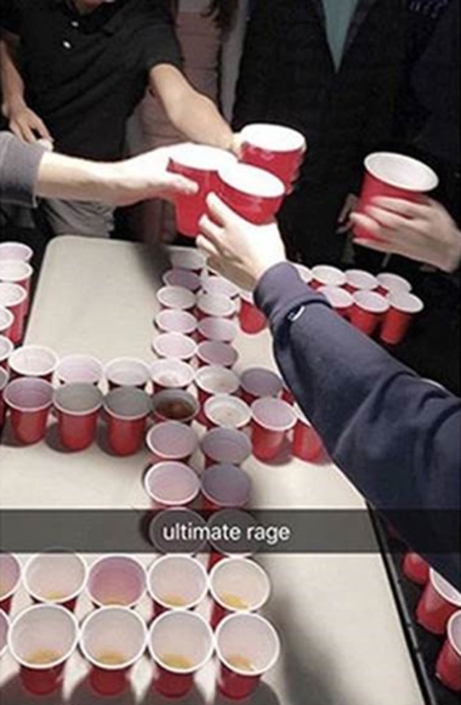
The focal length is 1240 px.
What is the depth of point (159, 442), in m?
1.73
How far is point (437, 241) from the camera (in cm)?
179.6
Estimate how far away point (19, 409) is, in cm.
171.0
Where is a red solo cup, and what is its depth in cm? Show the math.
Location: (43, 645)
Opposite edges: (37, 694), (48, 605)
Span in the image = √((48 - 37)² + (694 - 605)²) = 90 px
Physical span ≈ 10.6 cm
Distance = focal length · physical span / span in the image = 1240 · 10.6 / 90 = 146.0 cm
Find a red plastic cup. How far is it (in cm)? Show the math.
Location: (201, 175)
Opposite edges: (185, 235), (204, 146)
Span in the image = √((204 - 185)² + (235 - 146)²) = 91 px
Physical span ≈ 13.1 cm
Distance = focal length · physical span / span in the image = 1240 · 13.1 / 91 = 178.5 cm
